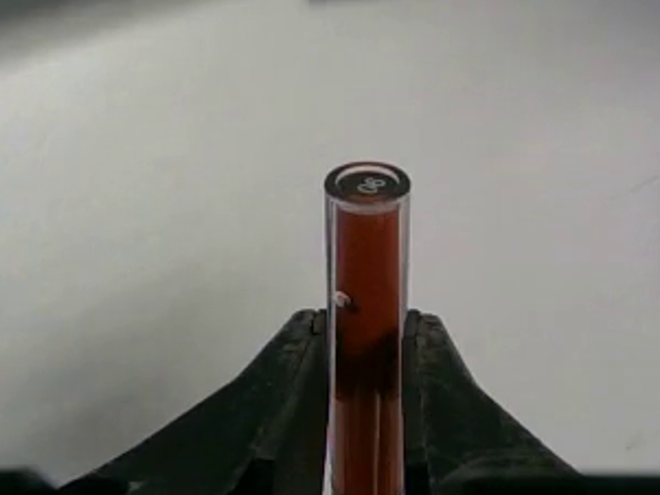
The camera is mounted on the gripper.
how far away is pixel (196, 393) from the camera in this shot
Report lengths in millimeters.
Around 303 mm.
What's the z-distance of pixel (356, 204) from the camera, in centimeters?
Maybe 12.5 cm.
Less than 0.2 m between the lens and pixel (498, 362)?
no
